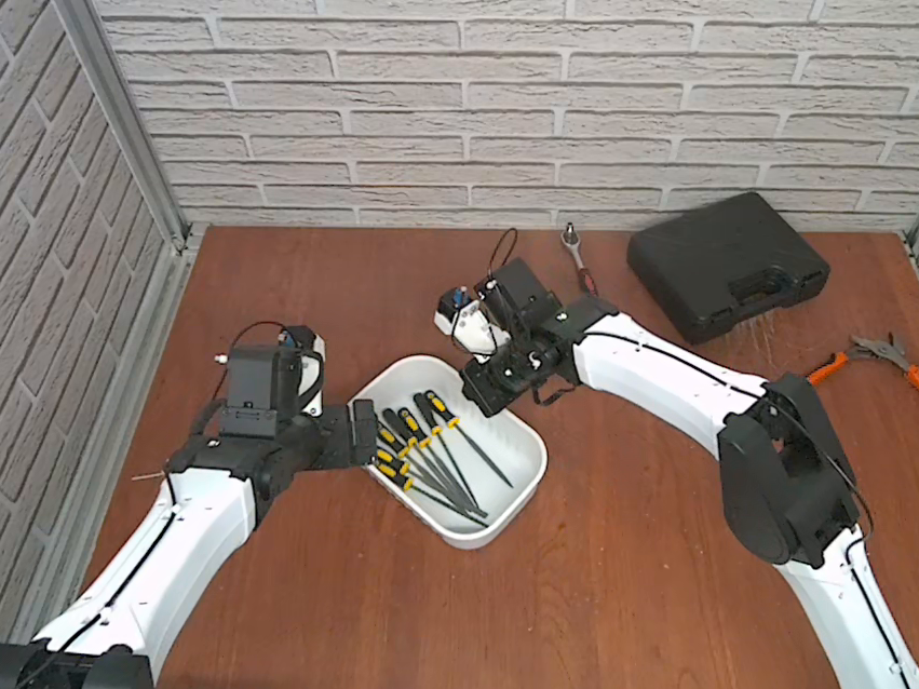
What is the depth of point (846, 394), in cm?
104.7
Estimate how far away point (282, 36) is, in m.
1.017
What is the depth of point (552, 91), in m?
1.081
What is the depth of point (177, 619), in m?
0.503
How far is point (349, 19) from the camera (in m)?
0.997
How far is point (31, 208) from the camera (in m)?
0.898
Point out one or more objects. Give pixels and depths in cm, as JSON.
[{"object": "black plastic tool case", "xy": [712, 270], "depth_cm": 113.9}]
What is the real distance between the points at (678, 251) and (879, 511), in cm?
43.9
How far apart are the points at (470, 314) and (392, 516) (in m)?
0.258
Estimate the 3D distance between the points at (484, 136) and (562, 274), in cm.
23.2
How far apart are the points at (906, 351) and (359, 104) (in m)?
0.836
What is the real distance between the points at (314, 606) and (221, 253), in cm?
58.4
